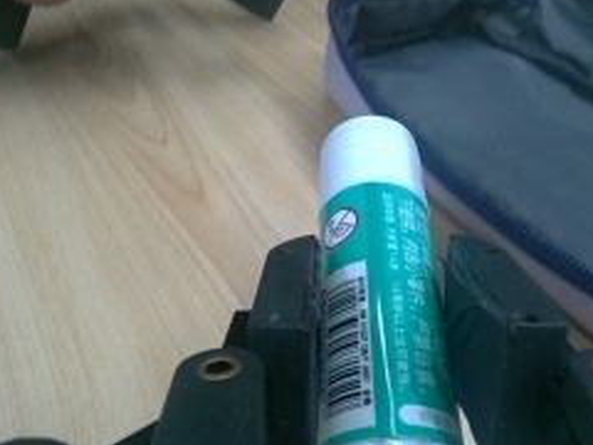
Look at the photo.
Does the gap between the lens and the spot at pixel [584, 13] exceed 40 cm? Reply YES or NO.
NO
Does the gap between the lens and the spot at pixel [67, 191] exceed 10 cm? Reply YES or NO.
YES
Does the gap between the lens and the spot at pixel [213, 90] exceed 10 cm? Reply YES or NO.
YES
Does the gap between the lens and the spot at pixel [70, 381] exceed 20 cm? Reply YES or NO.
NO
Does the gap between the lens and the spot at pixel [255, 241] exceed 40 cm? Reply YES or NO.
NO
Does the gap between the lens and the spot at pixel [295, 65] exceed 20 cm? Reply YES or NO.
YES
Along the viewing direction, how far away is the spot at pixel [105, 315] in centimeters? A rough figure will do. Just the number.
18
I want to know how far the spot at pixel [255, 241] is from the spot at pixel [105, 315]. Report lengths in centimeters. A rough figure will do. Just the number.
6
